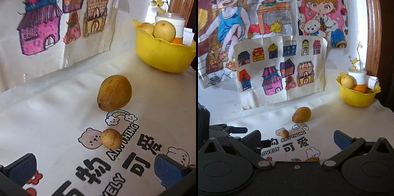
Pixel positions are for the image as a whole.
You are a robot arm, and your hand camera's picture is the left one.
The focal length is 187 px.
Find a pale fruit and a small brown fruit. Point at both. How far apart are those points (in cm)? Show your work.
Pale fruit: at (164, 30), depth ≈ 37.9 cm
Small brown fruit: at (111, 141), depth ≈ 23.6 cm
Gap across the image ≈ 26.2 cm
Depth gap = 37.9 − 23.6 = 14.3 cm
Total distance = √(gap across the image² + depth gap²) = √(26.2² + 14.3²) = 29.8 cm
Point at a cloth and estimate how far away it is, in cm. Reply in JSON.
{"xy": [48, 112], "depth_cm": 28.3}
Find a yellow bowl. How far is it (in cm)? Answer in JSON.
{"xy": [166, 55], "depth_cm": 42.8}
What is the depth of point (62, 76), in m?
0.355
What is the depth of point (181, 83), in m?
0.454
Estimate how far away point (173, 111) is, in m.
0.348
